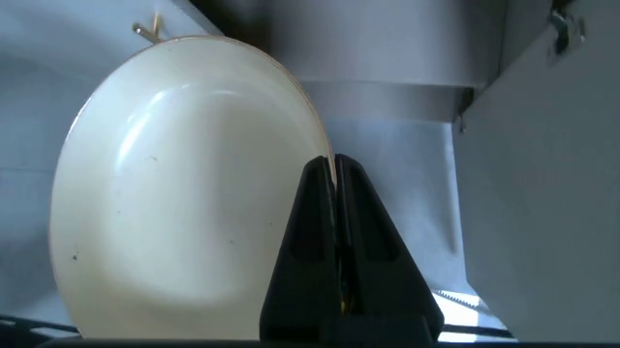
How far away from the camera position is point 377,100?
830mm

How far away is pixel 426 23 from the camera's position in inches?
21.82

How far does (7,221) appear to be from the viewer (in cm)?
57.6

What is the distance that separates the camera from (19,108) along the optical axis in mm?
573

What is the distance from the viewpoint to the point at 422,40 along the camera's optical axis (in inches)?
21.89

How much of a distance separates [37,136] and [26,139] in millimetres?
19

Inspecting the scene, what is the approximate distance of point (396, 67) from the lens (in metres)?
0.57

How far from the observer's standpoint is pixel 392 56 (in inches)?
22.48

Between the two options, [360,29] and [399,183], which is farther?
[399,183]

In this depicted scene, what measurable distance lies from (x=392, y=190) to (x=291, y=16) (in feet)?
1.79

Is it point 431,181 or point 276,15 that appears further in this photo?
point 431,181

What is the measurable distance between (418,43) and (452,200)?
496 millimetres

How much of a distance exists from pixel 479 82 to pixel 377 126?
34.2 centimetres

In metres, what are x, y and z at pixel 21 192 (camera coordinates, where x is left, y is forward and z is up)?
(0.546, 0.592, -0.034)

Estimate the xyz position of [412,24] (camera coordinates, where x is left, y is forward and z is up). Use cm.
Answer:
(-18.2, 56.1, 26.8)

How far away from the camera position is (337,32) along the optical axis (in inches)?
23.53

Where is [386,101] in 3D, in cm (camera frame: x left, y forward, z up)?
(-20.1, 83.6, 19.2)

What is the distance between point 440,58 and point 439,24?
5.9 centimetres

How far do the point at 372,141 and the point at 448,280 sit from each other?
46.6 centimetres

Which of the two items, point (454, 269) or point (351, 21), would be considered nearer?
point (351, 21)

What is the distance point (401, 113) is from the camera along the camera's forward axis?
0.83 metres
